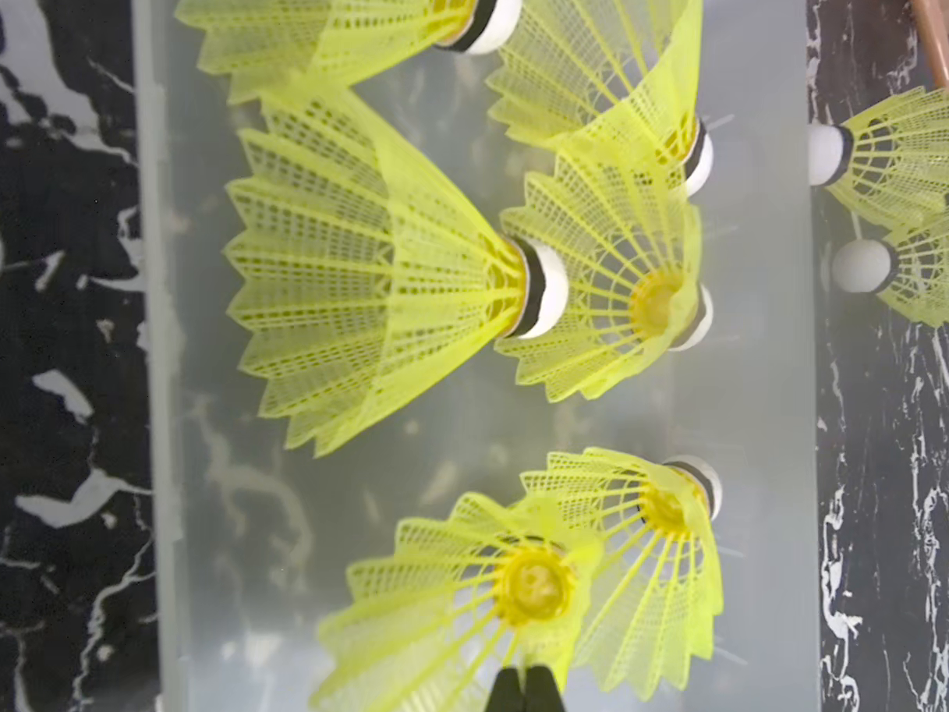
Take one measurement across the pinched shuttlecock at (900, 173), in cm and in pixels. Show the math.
True size ≈ 5.7 cm
Edges: (876, 105), (918, 224)
Size in the image = √((918 - 876)² + (224 - 105)²) = 126 px
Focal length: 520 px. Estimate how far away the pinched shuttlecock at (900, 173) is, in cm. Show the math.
Distance from the camera = focal length × true size / size in the image = 520 × 5.7 / 126 = 23.5 cm
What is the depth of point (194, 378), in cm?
11.6
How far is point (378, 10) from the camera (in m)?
0.098
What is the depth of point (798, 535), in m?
0.168
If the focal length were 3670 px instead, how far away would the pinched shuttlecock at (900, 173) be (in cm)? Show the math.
Distance from the camera = focal length × true size / size in the image = 3670 × 5.7 / 126 = 166.0 cm
